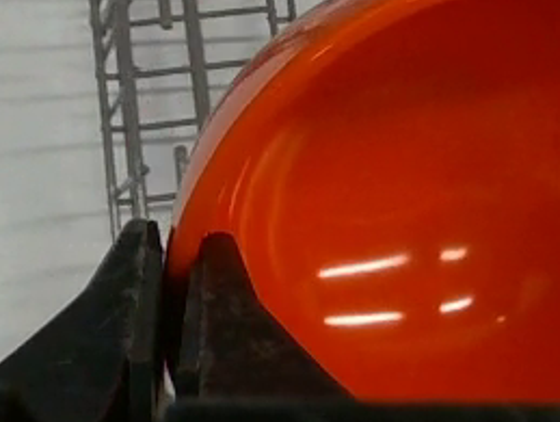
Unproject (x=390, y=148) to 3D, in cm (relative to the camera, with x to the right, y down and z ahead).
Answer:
(2.3, -1.3, 17.7)

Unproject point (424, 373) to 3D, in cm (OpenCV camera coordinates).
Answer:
(3.0, 3.3, 18.1)

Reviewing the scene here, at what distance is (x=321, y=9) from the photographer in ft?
0.437

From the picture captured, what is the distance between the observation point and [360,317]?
0.181 metres

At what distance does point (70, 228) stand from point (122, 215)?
0.030 m

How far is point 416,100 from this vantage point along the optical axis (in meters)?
0.172

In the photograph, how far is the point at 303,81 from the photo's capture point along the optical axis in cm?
11.7

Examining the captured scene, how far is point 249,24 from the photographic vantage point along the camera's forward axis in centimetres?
49.4

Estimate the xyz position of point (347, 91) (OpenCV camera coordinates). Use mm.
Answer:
(13, -23, 166)

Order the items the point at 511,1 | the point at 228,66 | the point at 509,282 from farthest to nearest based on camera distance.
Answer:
the point at 228,66 → the point at 509,282 → the point at 511,1

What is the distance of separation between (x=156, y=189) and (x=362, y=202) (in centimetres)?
31.2

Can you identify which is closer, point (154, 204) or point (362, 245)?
point (362, 245)

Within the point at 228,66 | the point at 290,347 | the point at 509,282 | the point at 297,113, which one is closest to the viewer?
the point at 290,347

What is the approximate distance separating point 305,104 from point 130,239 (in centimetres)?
4.8

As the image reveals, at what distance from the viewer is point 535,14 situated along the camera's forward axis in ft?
0.479

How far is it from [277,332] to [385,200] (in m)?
0.088

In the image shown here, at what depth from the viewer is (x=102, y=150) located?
0.476 metres

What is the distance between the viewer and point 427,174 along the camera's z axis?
0.592 ft

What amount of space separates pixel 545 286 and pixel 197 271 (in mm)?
93

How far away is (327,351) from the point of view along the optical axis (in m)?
0.175

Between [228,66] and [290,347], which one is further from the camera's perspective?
[228,66]

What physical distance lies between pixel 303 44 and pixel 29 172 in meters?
0.371
